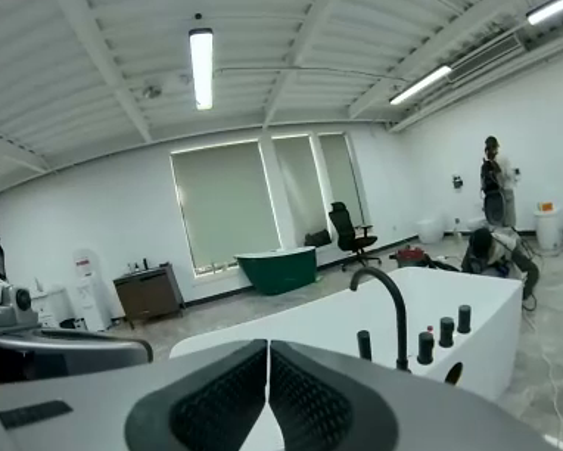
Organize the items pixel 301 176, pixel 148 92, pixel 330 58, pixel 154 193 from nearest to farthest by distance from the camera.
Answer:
pixel 148 92
pixel 330 58
pixel 154 193
pixel 301 176

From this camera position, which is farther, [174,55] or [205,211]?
[205,211]

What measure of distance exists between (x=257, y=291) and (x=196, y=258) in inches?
45.60

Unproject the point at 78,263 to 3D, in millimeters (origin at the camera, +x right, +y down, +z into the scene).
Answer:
(-3134, 580, 2640)

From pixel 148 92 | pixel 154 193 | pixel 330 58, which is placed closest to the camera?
pixel 148 92

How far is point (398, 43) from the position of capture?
227.5 cm

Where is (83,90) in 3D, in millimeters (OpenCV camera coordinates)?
(-2174, -1531, 1704)

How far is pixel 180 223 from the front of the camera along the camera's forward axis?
3431 millimetres

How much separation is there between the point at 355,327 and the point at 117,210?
12.252ft

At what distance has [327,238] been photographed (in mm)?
4195

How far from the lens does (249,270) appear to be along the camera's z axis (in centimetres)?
326.9

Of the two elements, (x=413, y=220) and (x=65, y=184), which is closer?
(x=65, y=184)

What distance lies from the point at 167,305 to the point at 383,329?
286.5 cm

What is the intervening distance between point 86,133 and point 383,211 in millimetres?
5586

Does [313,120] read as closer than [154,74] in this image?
No

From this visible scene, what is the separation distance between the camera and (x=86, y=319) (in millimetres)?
2566

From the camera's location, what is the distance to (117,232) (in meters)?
3.066

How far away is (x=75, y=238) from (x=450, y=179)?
22.698ft

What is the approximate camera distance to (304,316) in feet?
3.854

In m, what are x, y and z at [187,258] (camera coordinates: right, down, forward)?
(-1.540, 0.548, 3.443)

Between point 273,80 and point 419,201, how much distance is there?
4043 millimetres

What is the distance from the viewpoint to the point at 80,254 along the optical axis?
110.17 inches

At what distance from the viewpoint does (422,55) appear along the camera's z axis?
2338 millimetres
